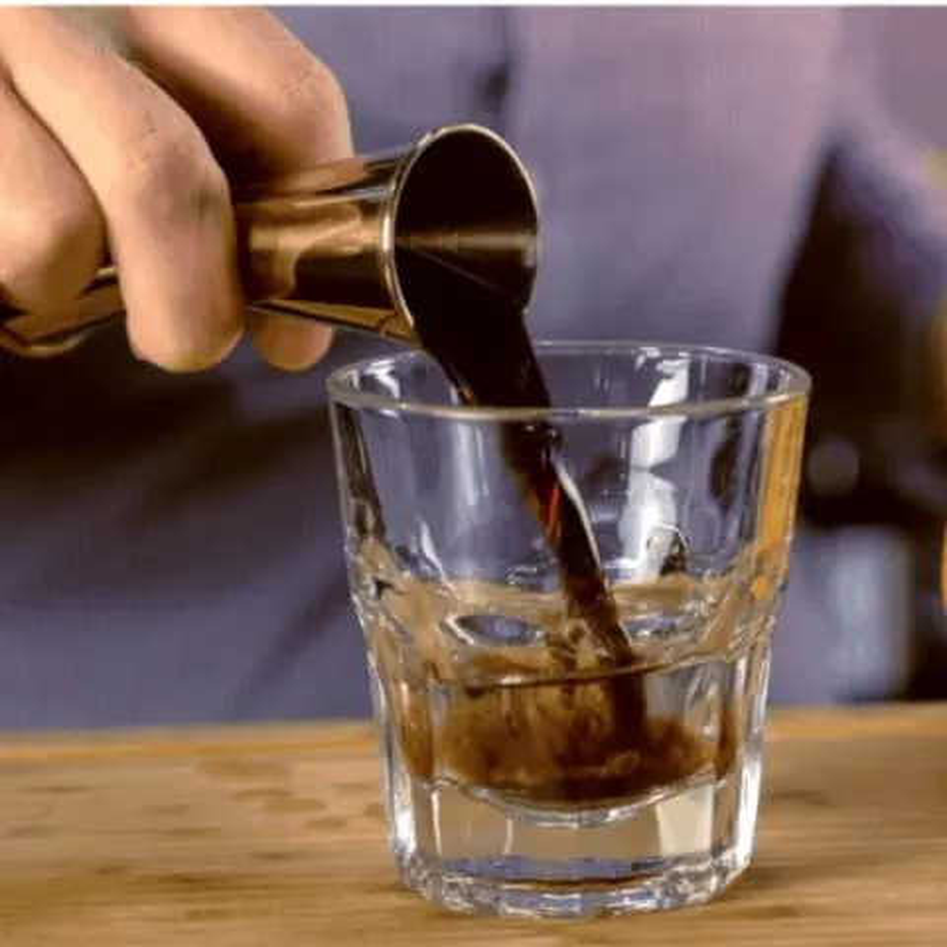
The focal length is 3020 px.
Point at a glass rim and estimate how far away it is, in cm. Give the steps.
Pixel: (575, 411)
Endpoints: (330, 391), (811, 383)
Span in pixels = √((811 − 330)² + (391 − 383)²) = 481 px
Actual span ≈ 8.5 cm
Depth = focal length × actual span ÷ span in pixels = 3020 × 8.5 ÷ 481 = 53.4 cm
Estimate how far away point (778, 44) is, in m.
0.751
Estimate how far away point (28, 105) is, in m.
0.577
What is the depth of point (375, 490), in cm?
53.3
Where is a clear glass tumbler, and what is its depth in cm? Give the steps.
Pixel: (515, 648)
Endpoints: (555, 916), (586, 344)
Span in pixels = √((586 − 555)² + (916 − 344)²) = 573 px
Actual span ≈ 10.1 cm
Depth = focal length × actual span ÷ span in pixels = 3020 × 10.1 ÷ 573 = 53.2 cm
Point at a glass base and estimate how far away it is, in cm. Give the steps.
Pixel: (573, 896)
Endpoints: (411, 888), (742, 873)
Span in pixels = √((742 − 411)² + (888 − 873)²) = 331 px
Actual span ≈ 5.8 cm
Depth = focal length × actual span ÷ span in pixels = 3020 × 5.8 ÷ 331 = 52.9 cm
